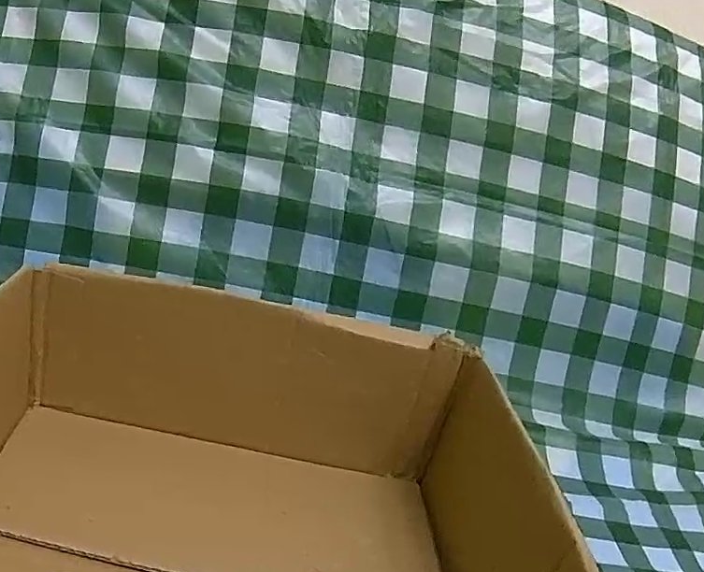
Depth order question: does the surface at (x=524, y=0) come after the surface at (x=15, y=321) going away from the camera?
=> yep
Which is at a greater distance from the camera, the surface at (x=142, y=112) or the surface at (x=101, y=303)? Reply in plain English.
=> That would be the surface at (x=142, y=112).
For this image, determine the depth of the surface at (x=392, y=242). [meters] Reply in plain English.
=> 0.621 m, roughly.
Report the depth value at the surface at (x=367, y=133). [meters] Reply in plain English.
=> I'd estimate 0.620 m.
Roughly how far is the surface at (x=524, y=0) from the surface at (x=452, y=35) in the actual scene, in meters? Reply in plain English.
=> I'd say 0.092 m.
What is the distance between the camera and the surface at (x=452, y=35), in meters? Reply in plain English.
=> 0.623 m.
